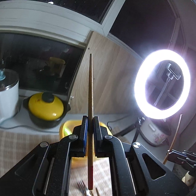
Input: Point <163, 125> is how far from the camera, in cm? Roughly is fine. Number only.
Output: 50
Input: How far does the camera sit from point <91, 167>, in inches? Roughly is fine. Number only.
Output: 4
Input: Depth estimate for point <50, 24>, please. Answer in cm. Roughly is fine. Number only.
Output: 24
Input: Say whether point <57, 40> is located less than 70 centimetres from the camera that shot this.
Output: yes
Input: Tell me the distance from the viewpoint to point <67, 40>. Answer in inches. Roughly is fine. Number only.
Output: 13
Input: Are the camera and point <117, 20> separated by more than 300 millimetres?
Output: yes
